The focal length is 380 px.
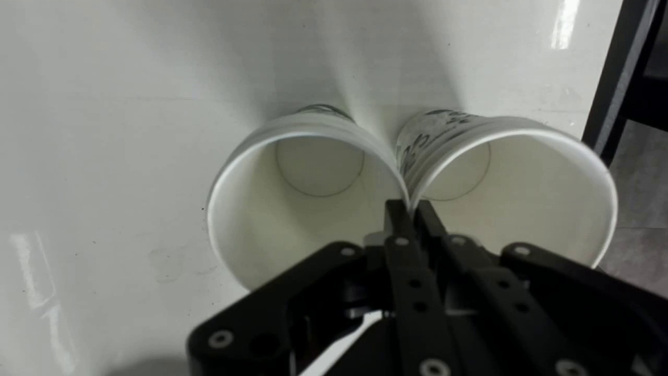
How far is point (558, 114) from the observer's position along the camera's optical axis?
289 millimetres

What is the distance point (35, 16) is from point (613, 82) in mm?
739

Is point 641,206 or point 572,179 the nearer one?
point 572,179

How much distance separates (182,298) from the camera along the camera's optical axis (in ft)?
1.142

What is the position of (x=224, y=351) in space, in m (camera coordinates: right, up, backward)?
(-0.024, -0.034, -0.081)

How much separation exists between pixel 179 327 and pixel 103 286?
7.7 centimetres

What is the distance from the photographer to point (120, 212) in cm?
31.5

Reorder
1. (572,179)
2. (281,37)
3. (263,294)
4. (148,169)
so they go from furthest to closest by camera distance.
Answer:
(148,169), (281,37), (572,179), (263,294)

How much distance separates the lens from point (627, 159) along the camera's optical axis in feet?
4.102

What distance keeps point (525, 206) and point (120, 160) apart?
0.947 feet

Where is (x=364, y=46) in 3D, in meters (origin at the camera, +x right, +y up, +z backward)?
(0.019, 0.100, -0.269)

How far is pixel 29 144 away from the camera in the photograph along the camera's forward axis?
0.963 feet

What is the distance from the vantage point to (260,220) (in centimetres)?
23.0

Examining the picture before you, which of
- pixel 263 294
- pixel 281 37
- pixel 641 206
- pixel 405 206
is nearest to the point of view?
pixel 263 294

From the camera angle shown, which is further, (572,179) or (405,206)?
(572,179)

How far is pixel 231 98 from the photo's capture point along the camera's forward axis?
11.06 inches

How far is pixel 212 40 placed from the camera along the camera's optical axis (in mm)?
266

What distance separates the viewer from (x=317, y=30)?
264mm

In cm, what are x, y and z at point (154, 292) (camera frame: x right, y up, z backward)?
(-16.5, -9.3, -34.5)

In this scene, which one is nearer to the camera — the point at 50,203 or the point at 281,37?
the point at 281,37

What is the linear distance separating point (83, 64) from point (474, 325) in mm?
304

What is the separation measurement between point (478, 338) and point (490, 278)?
0.058 feet

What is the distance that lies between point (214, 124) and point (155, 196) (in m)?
0.080
